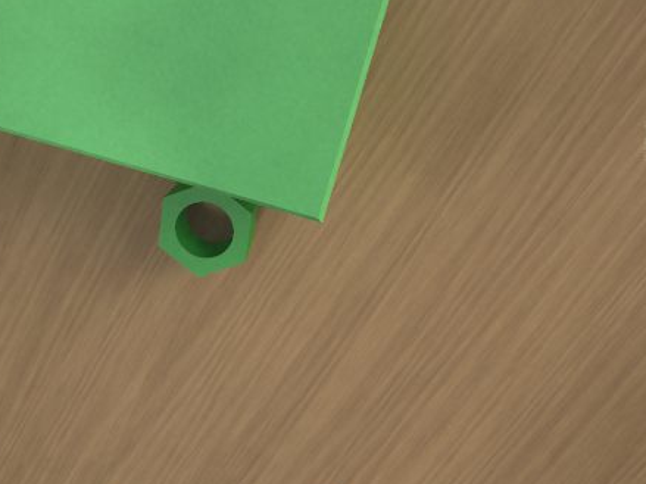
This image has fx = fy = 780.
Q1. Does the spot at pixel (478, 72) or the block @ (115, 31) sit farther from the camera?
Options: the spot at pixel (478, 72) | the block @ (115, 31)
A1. the spot at pixel (478, 72)

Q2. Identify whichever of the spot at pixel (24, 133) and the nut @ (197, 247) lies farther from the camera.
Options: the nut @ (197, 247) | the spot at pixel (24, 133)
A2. the nut @ (197, 247)

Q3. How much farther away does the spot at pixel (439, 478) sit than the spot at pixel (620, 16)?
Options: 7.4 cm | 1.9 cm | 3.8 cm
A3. 3.8 cm

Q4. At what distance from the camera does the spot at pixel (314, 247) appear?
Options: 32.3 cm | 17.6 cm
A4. 17.6 cm

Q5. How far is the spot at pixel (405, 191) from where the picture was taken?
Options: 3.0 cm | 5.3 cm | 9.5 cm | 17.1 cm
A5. 17.1 cm

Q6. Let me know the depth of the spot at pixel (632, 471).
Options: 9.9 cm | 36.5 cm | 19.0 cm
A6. 19.0 cm

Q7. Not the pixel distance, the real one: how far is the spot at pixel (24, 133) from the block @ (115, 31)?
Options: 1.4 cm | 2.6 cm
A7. 2.6 cm

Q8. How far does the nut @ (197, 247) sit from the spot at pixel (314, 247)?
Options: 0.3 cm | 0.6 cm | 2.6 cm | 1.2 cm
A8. 2.6 cm

